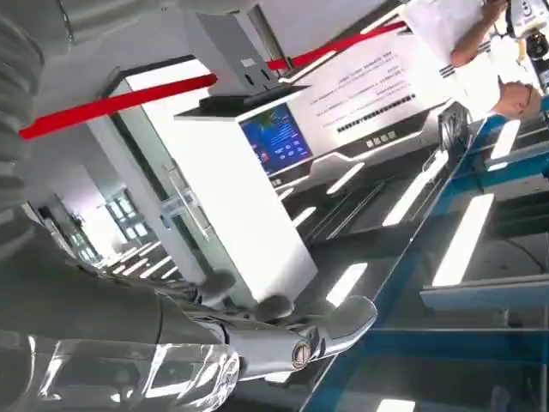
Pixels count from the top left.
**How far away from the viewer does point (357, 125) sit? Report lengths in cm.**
Looks like 587.1 centimetres.

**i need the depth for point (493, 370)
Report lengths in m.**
I'd estimate 1.907 metres.

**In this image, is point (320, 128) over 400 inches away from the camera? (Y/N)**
N

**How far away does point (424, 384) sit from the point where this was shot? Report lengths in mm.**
Close to 2010 millimetres.

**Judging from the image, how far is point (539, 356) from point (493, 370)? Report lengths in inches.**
roughly 9.0 inches

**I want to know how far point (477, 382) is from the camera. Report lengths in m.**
Looks like 1.891 metres.

